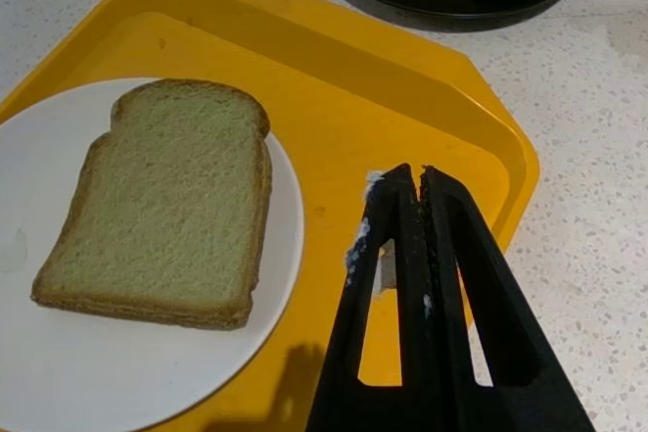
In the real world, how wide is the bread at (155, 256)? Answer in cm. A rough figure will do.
around 10 centimetres
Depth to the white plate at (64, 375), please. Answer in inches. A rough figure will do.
around 12 inches
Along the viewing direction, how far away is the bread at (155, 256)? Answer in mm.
around 321 millimetres
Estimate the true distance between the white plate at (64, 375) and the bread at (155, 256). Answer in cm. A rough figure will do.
around 7 centimetres
